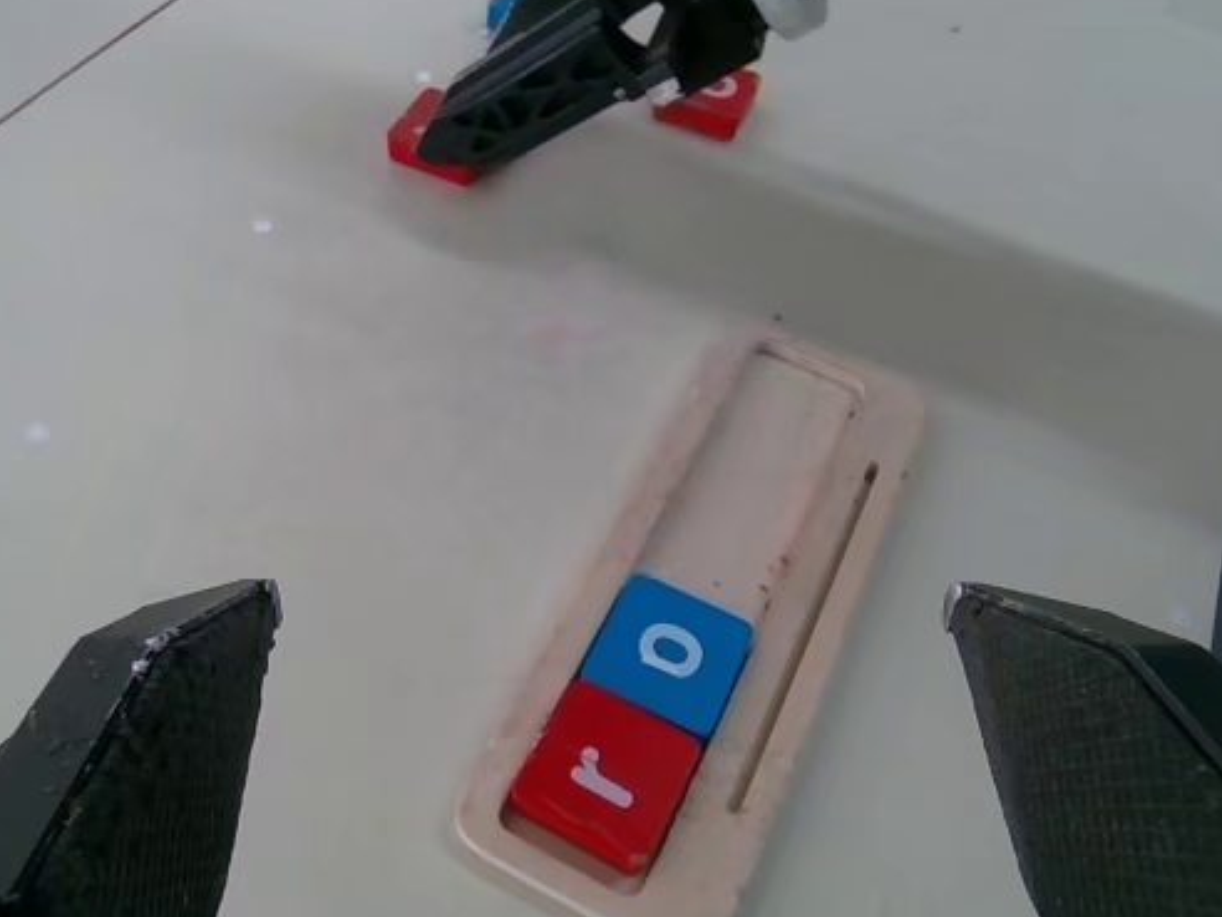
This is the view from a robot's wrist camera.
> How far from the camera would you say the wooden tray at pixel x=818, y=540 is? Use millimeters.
roughly 245 millimeters
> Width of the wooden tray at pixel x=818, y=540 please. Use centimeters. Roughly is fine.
roughly 6 centimeters
